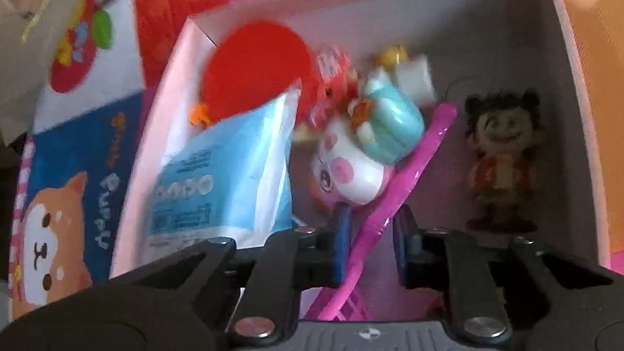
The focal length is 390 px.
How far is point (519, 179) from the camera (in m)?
0.150
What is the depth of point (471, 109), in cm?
17.6
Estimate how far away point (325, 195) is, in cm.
15.9
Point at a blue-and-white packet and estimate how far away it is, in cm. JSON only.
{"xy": [229, 169], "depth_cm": 15.5}
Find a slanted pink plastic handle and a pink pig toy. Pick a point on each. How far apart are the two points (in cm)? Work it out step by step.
Slanted pink plastic handle: at (417, 154), depth ≈ 16.4 cm
Pink pig toy: at (349, 172), depth ≈ 15.5 cm
Offset in the image plane ≈ 2.9 cm
Depth offset = 16.4 - 15.5 = 0.9 cm
Straight-line distance = √(offset in the image plane² + depth offset²) = √(2.9² + 0.9²) = 3.0 cm
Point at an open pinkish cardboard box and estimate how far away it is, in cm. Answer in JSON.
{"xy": [469, 2], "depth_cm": 17.8}
